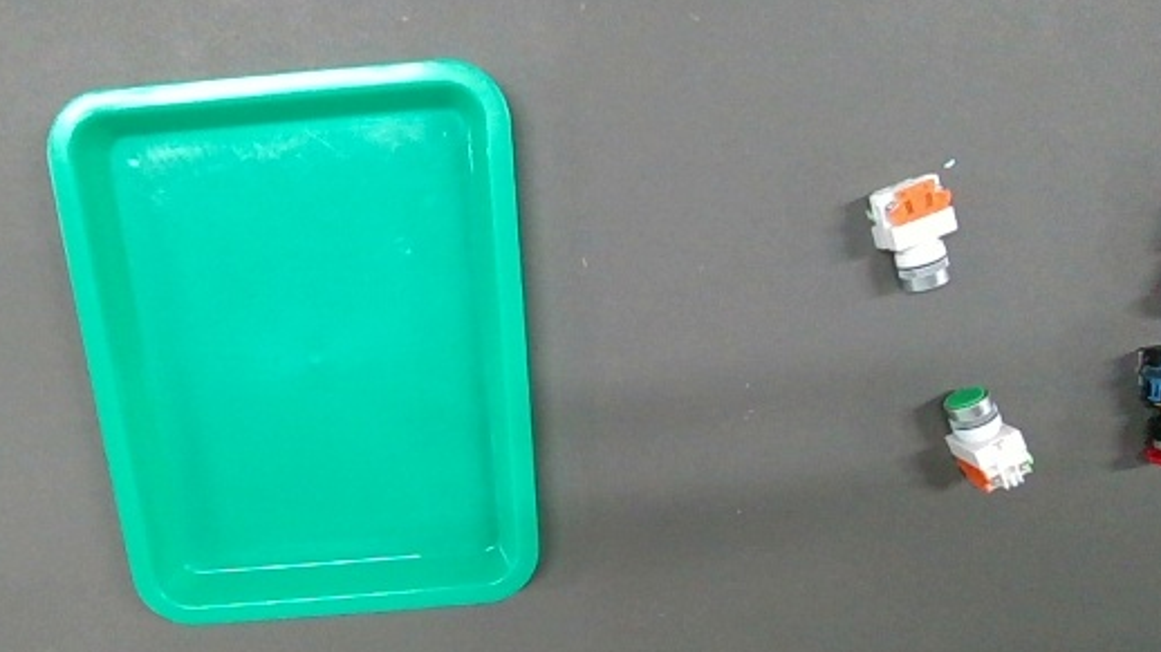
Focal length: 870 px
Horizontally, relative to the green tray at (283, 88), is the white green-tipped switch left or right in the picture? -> right
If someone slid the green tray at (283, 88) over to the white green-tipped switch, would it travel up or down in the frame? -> down
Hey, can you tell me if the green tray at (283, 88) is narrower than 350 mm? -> yes
